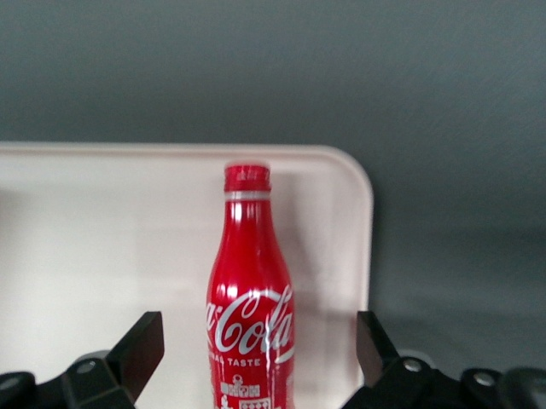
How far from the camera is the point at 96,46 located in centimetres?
25.7

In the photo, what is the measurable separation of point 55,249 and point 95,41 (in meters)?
0.17

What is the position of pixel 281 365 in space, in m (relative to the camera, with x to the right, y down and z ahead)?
(0.003, 0.092, 0.186)

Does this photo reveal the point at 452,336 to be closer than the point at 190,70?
Yes

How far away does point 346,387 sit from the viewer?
0.714 feet

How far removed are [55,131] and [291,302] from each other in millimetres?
232

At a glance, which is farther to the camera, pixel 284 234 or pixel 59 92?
pixel 59 92

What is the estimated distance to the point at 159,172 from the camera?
0.25m

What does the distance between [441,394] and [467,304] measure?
0.465ft

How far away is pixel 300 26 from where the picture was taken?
23.1 cm

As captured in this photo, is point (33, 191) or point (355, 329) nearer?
point (355, 329)

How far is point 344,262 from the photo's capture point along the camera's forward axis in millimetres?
219

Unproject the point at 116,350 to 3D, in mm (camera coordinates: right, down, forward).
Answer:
(-54, 49, 109)

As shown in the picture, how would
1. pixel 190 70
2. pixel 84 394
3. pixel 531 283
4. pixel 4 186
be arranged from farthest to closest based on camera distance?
pixel 4 186
pixel 190 70
pixel 531 283
pixel 84 394

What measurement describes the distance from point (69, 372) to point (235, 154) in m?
0.17

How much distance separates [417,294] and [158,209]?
0.629 feet

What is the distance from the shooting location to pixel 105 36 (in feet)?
0.84

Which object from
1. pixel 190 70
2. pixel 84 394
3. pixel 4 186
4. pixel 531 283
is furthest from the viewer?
pixel 4 186

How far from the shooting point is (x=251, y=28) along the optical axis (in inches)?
9.31

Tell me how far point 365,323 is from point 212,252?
139 millimetres

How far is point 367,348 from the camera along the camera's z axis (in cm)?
11.8

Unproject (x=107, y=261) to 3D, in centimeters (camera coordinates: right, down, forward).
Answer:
(-13.0, 4.3, 25.2)

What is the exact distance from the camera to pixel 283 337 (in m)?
0.18
